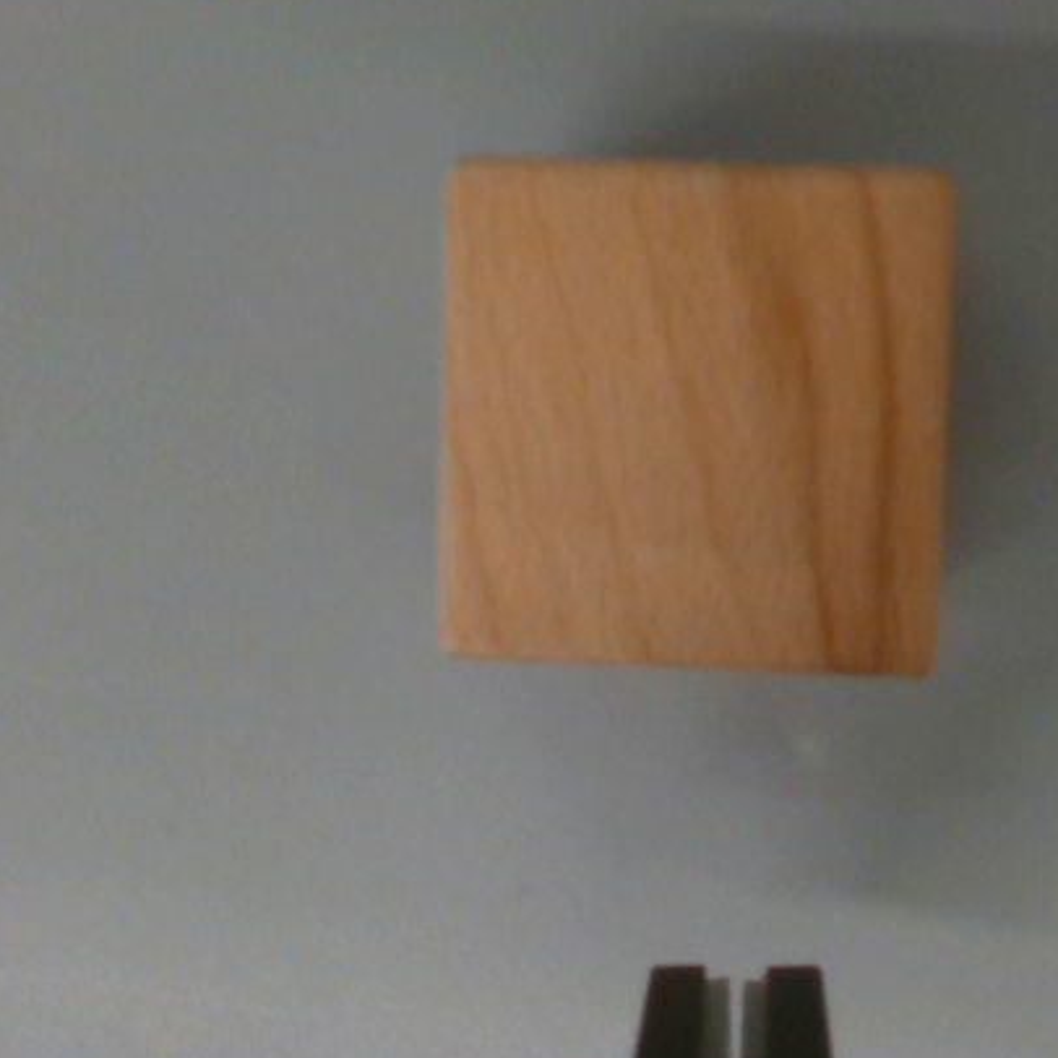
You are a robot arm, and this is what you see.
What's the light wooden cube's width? 4.4 cm
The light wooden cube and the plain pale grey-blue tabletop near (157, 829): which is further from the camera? the plain pale grey-blue tabletop
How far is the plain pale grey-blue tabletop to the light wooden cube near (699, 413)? 9.1 cm
